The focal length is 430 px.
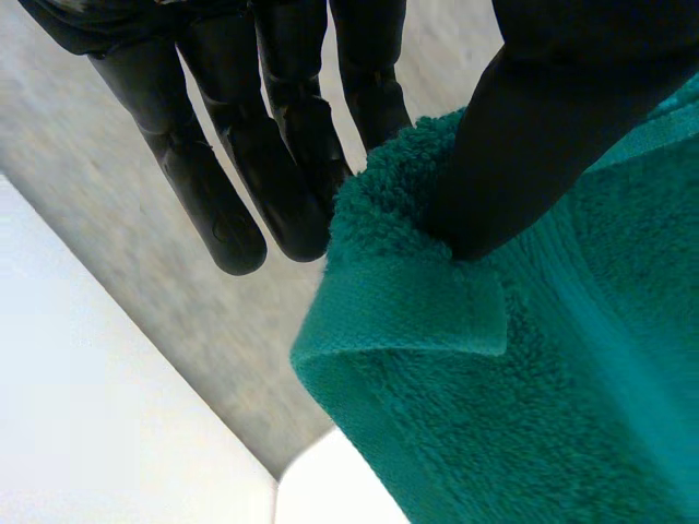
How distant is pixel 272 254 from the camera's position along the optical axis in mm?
683

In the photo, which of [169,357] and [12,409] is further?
[169,357]

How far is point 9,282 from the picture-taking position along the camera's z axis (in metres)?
0.500

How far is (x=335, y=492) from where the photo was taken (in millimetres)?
564

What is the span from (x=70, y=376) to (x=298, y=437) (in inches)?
14.63

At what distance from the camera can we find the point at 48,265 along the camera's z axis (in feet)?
1.889

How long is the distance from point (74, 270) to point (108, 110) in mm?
241

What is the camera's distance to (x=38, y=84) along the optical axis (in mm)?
618

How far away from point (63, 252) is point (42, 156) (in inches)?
5.86

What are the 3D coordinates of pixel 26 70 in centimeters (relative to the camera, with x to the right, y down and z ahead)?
(-46.8, -28.3, 61.5)

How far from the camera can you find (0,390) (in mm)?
408

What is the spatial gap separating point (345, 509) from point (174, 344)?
0.364 meters

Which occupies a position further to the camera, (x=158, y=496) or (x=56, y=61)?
(x=56, y=61)

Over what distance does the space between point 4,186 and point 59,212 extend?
2.95 inches

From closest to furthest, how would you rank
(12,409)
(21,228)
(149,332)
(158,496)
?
(12,409), (158,496), (21,228), (149,332)

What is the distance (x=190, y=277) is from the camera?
0.674m

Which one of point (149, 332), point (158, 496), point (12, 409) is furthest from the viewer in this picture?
point (149, 332)

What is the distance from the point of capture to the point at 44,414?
1.412 ft

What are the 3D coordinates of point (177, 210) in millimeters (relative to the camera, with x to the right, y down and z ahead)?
(-267, -86, 660)

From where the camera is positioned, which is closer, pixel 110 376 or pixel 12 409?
pixel 12 409

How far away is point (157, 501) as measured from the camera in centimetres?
47.0

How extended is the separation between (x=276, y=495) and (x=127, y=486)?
273 mm

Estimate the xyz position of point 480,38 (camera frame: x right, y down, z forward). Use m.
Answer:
(0.206, -0.361, 0.676)
